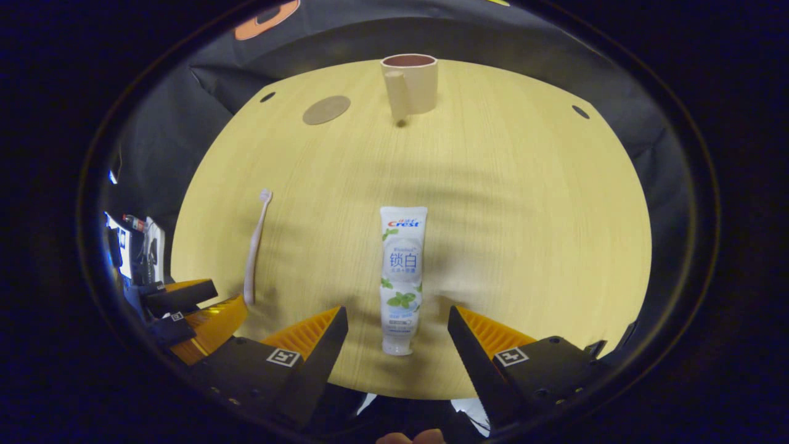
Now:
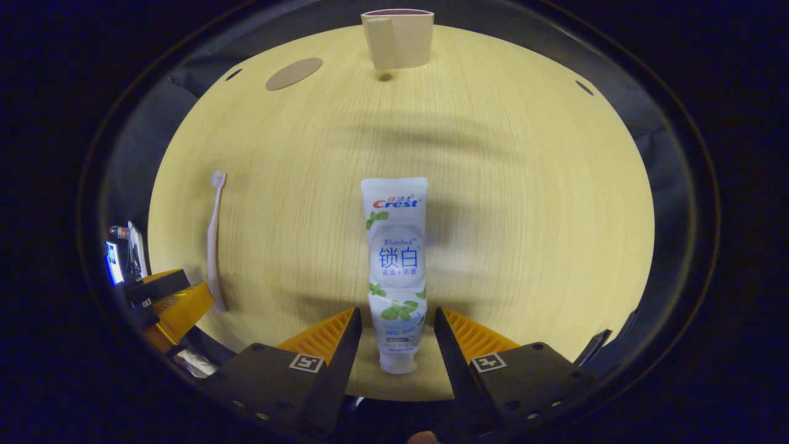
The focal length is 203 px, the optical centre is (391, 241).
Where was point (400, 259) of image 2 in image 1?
[404, 261]
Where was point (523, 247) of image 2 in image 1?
[503, 259]
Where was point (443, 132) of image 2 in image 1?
[442, 171]
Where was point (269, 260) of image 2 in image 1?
[305, 261]
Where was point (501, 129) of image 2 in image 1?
[489, 166]
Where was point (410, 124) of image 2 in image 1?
[417, 166]
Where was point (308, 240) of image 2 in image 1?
[338, 247]
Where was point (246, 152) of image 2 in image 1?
[290, 177]
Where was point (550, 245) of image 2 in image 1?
[528, 258]
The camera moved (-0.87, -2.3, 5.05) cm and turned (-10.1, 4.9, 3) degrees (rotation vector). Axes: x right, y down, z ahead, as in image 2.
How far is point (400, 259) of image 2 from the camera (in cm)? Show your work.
Same point in image 1: (404, 261)
Lens distortion: small
Corrected for the turn = (404, 261) rotated by (10.1, -4.9, -3) degrees = (387, 225)
Disparity in y = 225 - 259 = -34 px
Pixels from centre = 225 - 241 = -16 px
Depth = (focal length * move down - pixels from centre * move ahead) / disparity = (203 * (-2.3) - (-16) * 5.05) / (-34) = (-466.9 - (-80.8)) / (-34) = -386.1 / (-34) = 11.4 cm
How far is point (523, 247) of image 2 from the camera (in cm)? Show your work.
Same point in image 1: (503, 259)
Lens distortion: too large to triangulate
Depth: about 13.4 cm
